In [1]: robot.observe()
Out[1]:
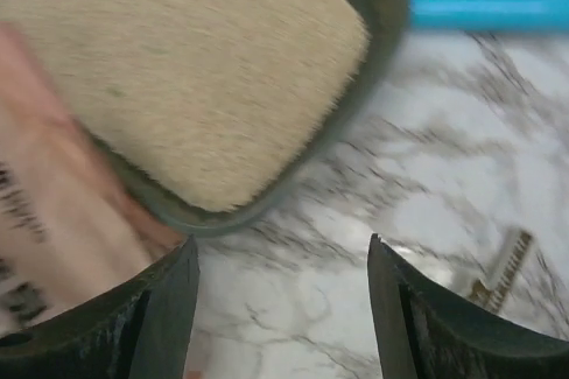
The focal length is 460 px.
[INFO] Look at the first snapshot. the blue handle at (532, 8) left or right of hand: Right.
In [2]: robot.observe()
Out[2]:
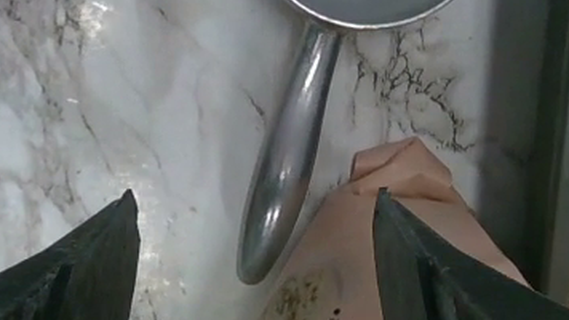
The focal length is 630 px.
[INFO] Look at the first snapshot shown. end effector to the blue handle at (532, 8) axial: 0.264m.
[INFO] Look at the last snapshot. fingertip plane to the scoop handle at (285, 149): 0.049m.
